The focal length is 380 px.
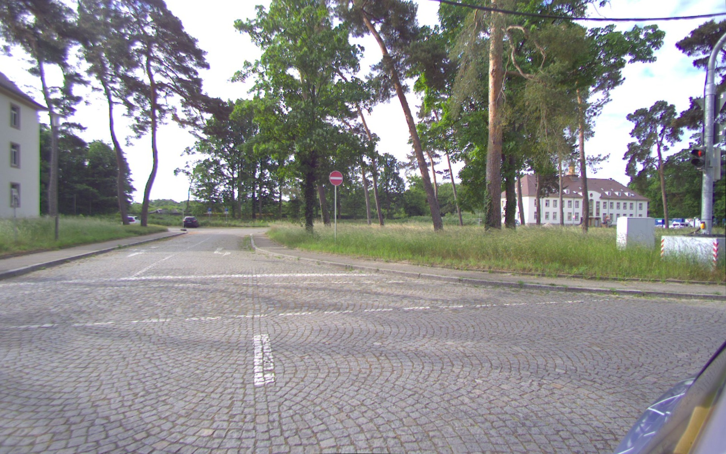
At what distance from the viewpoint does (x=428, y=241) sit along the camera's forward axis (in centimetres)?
1250

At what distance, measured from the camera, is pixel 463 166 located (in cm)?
2390

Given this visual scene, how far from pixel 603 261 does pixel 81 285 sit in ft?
42.5

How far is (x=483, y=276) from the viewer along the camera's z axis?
32.8 ft

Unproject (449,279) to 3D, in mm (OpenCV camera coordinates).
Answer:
(2444, 1468, 10103)

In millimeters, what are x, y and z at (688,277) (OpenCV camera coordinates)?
(8304, 1317, 9433)

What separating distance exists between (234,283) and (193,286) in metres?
0.85

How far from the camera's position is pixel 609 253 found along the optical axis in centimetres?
1048

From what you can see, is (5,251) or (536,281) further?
(5,251)

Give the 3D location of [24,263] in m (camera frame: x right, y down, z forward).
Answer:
(-9.83, 1.16, 11.05)

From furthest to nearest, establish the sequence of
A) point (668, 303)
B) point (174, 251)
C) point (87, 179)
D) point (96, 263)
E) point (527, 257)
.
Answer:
point (87, 179) > point (174, 251) > point (96, 263) > point (527, 257) > point (668, 303)

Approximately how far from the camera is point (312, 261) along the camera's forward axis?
44.2ft

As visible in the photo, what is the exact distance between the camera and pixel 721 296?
8.07 meters

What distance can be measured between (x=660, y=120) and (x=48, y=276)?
8266cm

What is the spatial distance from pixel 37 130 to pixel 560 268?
160 ft

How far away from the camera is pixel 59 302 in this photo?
6471 millimetres

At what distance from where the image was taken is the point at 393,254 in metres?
13.0

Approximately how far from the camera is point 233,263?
12379 millimetres

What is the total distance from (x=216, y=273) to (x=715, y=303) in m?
11.2

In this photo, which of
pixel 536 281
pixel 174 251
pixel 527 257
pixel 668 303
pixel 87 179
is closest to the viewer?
pixel 668 303

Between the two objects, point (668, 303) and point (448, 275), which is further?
point (448, 275)

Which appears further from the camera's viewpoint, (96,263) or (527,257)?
(96,263)

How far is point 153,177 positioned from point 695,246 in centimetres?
3539
